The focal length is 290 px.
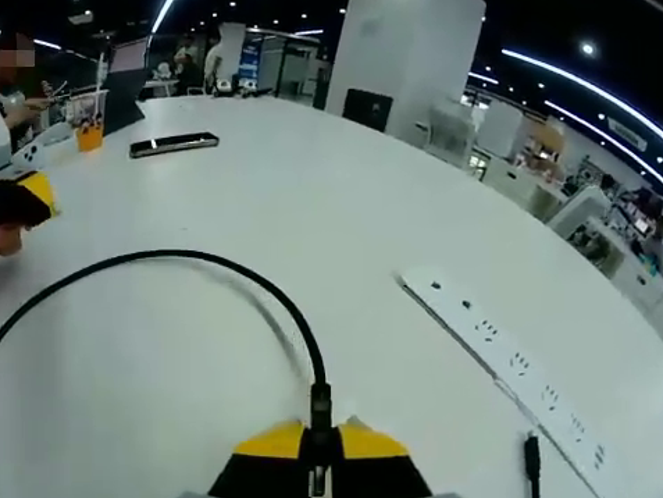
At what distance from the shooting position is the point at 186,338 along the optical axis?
0.517ft

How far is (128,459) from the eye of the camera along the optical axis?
0.284ft

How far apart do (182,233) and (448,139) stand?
2.280 m

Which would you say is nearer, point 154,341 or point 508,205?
point 154,341

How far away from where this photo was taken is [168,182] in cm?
33.4

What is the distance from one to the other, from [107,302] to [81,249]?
0.089 m

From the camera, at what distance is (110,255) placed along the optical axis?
0.201 metres

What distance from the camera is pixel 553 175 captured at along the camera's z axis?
1.931 m

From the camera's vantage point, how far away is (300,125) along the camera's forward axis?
2.589ft

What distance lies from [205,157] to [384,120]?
2235 mm

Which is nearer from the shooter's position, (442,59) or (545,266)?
(545,266)

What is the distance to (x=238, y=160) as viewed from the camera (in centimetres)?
44.0

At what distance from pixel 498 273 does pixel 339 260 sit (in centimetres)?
20.2

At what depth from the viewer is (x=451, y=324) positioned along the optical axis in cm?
21.4

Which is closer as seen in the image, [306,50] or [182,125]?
[182,125]

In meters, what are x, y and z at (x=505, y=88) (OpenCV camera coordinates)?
(3.171, -3.046, 4.093)

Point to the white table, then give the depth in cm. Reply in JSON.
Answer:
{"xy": [288, 237], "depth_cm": 27.5}

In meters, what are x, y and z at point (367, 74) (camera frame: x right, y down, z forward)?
(0.361, -1.696, 2.458)
